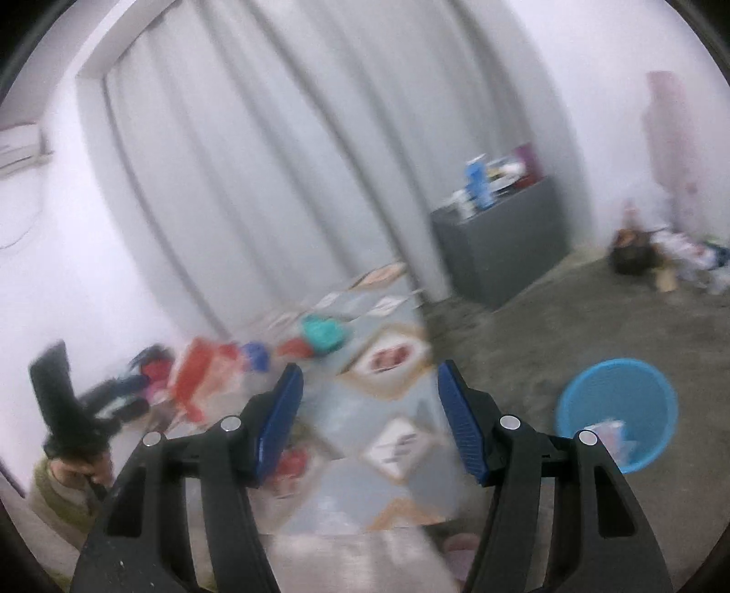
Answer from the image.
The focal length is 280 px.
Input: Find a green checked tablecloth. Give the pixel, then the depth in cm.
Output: I can't find the green checked tablecloth in this picture.
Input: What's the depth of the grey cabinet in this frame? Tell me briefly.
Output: The grey cabinet is at a depth of 95.7cm.
